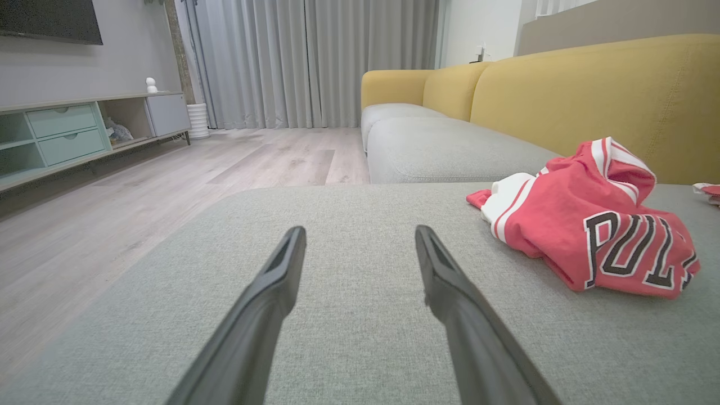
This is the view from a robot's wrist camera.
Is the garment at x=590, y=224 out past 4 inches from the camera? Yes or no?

Yes.

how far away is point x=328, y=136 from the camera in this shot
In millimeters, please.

Point x=328, y=136 sits about 3087 millimeters away.

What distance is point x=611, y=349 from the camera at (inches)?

Close to 7.6 inches.

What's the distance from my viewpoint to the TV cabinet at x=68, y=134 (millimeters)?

About 1510 millimeters.

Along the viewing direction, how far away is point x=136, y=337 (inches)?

Roughly 8.4 inches from the viewpoint.

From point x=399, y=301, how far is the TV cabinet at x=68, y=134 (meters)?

~2.228 meters

